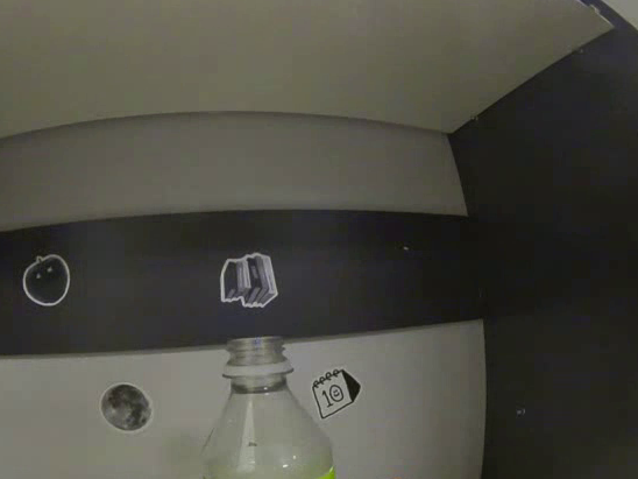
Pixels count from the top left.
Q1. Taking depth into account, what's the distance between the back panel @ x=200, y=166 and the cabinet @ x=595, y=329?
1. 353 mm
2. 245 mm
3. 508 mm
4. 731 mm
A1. 1

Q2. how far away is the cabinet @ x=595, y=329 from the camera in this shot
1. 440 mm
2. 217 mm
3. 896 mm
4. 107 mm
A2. 2

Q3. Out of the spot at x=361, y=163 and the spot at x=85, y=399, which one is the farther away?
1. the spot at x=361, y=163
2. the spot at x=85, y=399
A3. 1

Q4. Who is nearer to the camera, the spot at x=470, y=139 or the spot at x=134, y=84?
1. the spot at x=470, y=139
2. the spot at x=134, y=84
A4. 2

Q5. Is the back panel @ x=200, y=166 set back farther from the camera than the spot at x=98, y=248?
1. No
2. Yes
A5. 2

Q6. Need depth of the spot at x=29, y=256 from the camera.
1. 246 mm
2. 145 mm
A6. 1

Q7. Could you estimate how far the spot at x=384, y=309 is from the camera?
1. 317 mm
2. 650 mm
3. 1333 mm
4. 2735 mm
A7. 1

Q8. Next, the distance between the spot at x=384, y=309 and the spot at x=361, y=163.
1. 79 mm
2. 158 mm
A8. 2

